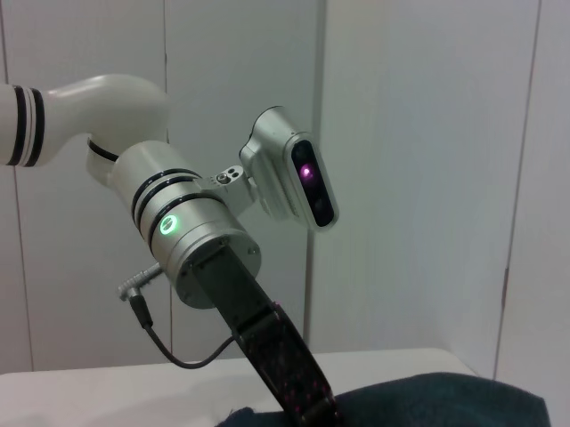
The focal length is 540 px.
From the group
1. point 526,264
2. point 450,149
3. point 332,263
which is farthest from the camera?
point 332,263

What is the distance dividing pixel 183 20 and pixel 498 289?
991 millimetres

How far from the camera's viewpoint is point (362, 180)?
3.250ft

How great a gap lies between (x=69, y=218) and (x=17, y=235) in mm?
142

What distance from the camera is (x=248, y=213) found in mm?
1400

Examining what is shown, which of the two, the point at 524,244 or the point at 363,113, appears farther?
the point at 363,113

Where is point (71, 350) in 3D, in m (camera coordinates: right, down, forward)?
(-0.600, 0.368, 1.487)

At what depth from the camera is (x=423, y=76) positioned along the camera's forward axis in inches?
29.50

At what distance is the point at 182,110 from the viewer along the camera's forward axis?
4.366ft

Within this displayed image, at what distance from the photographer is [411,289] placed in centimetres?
80.8

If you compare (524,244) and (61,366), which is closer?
(524,244)

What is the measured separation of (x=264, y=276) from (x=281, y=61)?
55.7cm

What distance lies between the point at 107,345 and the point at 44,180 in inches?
18.81

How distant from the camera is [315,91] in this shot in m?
1.330

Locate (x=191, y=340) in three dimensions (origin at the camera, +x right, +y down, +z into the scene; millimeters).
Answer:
(-277, 346, 1496)

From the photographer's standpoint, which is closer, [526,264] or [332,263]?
[526,264]

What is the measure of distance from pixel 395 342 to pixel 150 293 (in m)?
0.816

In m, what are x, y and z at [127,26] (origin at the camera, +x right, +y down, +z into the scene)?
(-0.383, -0.445, 1.276)

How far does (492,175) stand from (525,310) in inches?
5.95

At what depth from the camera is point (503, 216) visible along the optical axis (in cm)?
59.5

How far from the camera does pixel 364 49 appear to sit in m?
0.969

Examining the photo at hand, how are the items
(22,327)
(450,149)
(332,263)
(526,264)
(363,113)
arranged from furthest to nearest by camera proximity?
1. (22,327)
2. (332,263)
3. (363,113)
4. (450,149)
5. (526,264)

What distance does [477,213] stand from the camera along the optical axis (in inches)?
25.19
